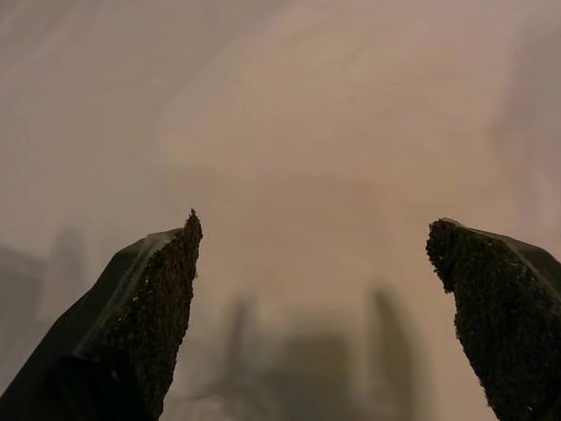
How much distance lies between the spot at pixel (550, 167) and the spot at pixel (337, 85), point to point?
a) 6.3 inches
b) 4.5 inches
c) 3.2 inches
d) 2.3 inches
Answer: b) 4.5 inches
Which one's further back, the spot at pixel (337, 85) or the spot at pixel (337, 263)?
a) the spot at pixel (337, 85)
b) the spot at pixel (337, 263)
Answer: a) the spot at pixel (337, 85)
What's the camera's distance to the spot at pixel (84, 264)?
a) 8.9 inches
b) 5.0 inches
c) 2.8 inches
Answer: a) 8.9 inches
